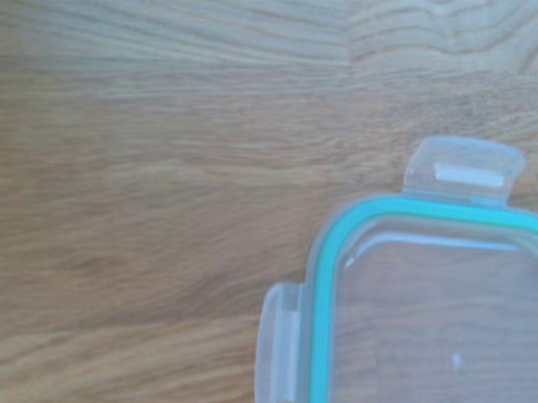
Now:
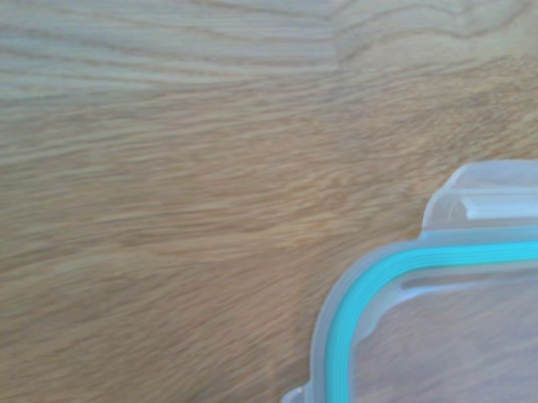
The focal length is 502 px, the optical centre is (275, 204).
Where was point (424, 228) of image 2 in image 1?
[404, 186]
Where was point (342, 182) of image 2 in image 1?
[345, 145]
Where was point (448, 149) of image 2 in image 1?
[432, 133]
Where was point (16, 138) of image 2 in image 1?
[128, 82]
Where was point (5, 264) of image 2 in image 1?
[111, 161]
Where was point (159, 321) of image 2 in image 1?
[203, 217]
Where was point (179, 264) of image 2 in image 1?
[221, 182]
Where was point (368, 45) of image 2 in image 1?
[375, 51]
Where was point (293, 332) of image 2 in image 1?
[297, 246]
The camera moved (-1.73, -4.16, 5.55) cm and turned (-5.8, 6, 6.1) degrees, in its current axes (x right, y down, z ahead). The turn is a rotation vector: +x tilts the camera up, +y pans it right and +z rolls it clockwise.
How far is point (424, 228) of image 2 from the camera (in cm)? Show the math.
In image 1: (404, 186)
Lens distortion: small
Corrected for the turn = (404, 186) rotated by (5.8, -6, -6.1) degrees = (345, 125)
Disparity in y = 125 - 228 = -103 px
Pixels from centre = 125 - 204 = -79 px
Depth = (focal length * move down - pixels from centre * move ahead) / disparity = (502 * (-4.16) - (-79) * 5.55) / (-103) = (-2088.32 - (-438.45)) / (-103) = -1649.87 / (-103) = 16.0 cm
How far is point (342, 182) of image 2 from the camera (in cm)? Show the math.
In image 1: (345, 145)
Lens distortion: small
Corrected for the turn = (345, 145) rotated by (5.8, -6, -6.1) degrees = (283, 89)
Disparity in y = 89 - 182 = -93 px
Pixels from centre = 89 - 204 = -115 px
Depth = (focal length * move down - pixels from centre * move ahead) / disparity = (502 * (-4.16) - (-115) * 5.55) / (-93) = (-2088.32 - (-638.25)) / (-93) = -1450.07 / (-93) = 15.6 cm
